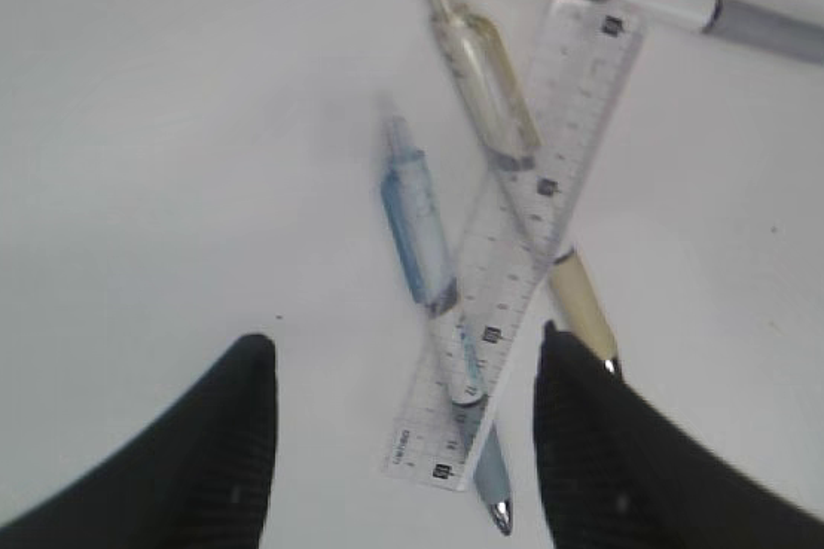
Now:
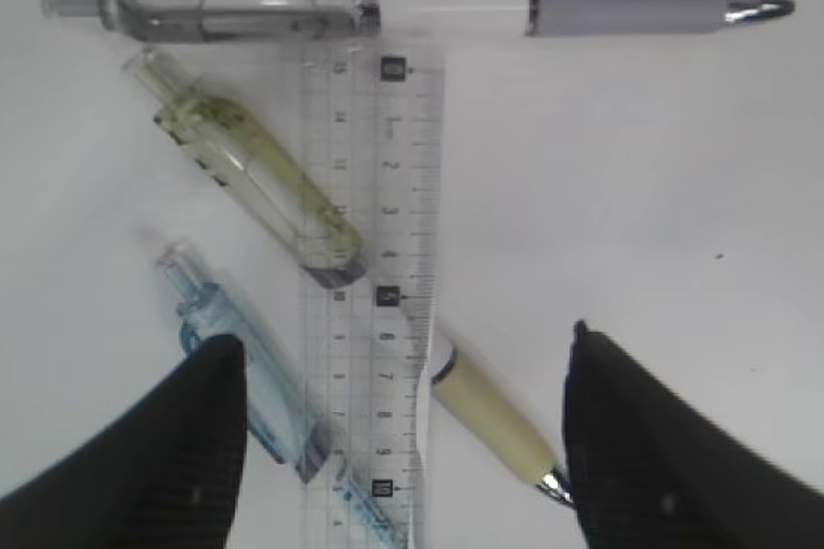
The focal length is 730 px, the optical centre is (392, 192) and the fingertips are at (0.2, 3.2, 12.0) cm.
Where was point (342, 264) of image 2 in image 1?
[522, 155]
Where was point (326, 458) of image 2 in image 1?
[456, 303]
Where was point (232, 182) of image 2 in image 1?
[469, 76]
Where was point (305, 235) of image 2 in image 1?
[505, 128]
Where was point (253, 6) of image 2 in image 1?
out of view
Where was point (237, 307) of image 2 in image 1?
[429, 170]
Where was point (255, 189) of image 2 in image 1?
[483, 85]
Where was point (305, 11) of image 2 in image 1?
out of view
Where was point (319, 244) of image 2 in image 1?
[512, 136]
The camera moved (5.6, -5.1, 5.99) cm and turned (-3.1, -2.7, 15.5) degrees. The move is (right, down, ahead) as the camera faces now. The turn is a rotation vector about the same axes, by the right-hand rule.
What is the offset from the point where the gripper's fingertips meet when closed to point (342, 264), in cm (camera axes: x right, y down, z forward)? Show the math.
Same point in image 1: (522, 155)
Lens distortion: small
With the camera's turn undone = (522, 155) rotated by (3.1, 2.7, -15.5) degrees = (538, 77)
Disparity in x = 538 - 342 = 196 px
Pixels from centre = 538 - 392 = 146 px
Depth = (focal length × move right - pixels from centre × move ahead) / disparity = (730 × 5.6 - 146 × 5.99) / 196 = (4088 - 874.54) / 196 = 3213.46 / 196 = 16.4 cm
Right of the camera = (x - centre x) × depth / focal length = (342 - 392) × 16.4 / 730 = -1.1 cm
Down from the camera = (y - centre y) × depth / focal length = (264 - 192) × 16.4 / 730 = 1.6 cm
Offset = (right, down, depth) - fingertips = (-1.1, 1.6, 16.4) - (0.2, 3.2, 12.0) = (-1.3, -1.6, 4.4) cm
Would the fingertips close on that exact spot? no
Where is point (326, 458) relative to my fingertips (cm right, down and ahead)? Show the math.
Same point in image 1: (456, 303)
Lens distortion: small
With the camera's turn undone = (456, 303) rotated by (3.1, 2.7, -15.5) degrees = (512, 238)
Disparity in y = 238 - 458 = -220 px
Pixels from centre = 238 - 192 = 46 px
Depth = (focal length × move down - pixels from centre × move ahead) / disparity = (730 × (-5.1) - 46 × 5.99) / (-220) = (-3723 - 275.54) / (-220) = -3998.54 / (-220) = 18.2 cm
Right of the camera = (x - centre x) × depth / focal length = (326 - 392) × 18.2 / 730 = -1.6 cm
Down from the camera = (y - centre y) × depth / focal length = (458 - 192) × 18.2 / 730 = 6.6 cm
Offset = (right, down, depth) - fingertips = (-1.6, 6.6, 18.2) - (0.2, 3.2, 12.0) = (-1.8, 3.4, 6.2) cm
Would the fingertips close on that exact spot? no
